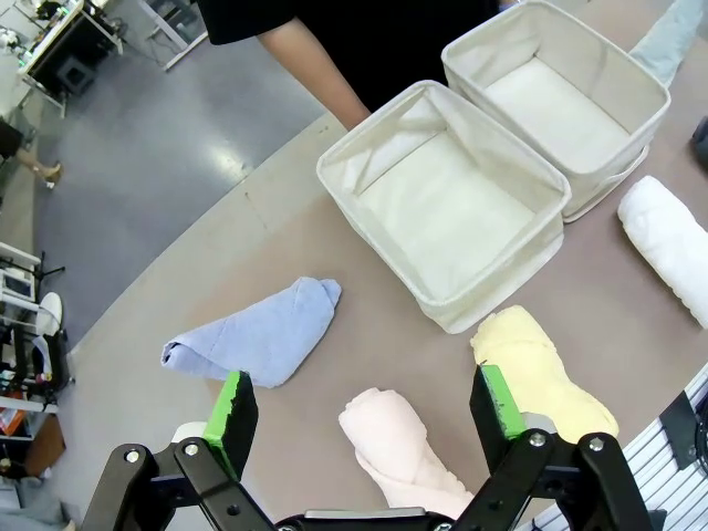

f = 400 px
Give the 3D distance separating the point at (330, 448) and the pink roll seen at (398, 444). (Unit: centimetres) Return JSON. {"estimate_cm": 12.6}
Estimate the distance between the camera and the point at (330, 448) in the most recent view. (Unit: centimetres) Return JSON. {"estimate_cm": 54.0}
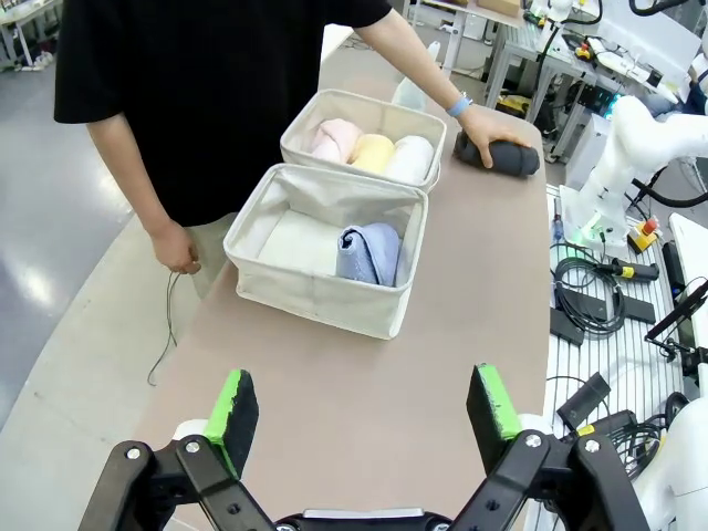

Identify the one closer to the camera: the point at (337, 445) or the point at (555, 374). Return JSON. {"estimate": "point at (337, 445)"}
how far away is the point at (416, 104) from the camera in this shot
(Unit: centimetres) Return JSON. {"estimate_cm": 91.2}
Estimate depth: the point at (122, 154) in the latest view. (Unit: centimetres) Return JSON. {"estimate_cm": 55.6}
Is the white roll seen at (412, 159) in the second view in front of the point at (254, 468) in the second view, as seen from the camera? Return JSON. {"estimate": false}
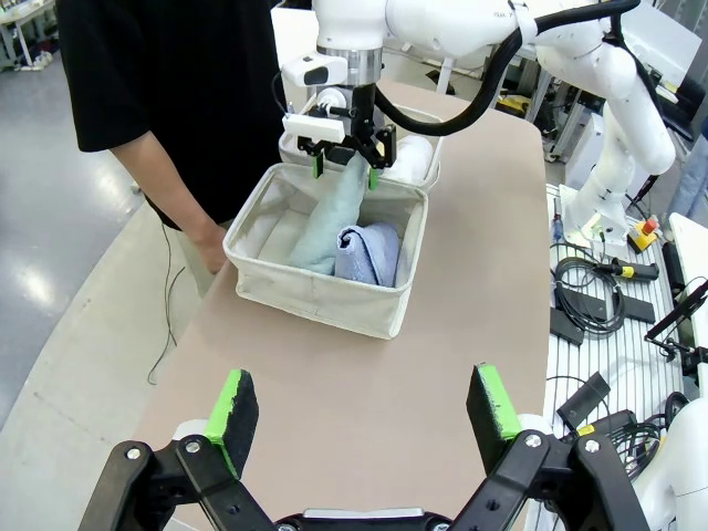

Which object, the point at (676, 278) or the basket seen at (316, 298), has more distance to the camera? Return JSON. {"estimate": "point at (676, 278)"}
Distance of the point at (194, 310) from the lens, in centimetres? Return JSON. {"estimate_cm": 159.5}
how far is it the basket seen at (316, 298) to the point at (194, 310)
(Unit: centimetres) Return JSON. {"estimate_cm": 118.6}
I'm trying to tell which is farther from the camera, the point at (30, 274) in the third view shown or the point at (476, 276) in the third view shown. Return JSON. {"estimate": "point at (30, 274) in the third view shown"}
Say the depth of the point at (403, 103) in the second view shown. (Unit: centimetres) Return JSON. {"estimate_cm": 91.3}
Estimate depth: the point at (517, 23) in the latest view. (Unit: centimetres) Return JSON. {"estimate_cm": 38.7}
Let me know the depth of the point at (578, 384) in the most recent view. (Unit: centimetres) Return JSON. {"estimate_cm": 76.6}
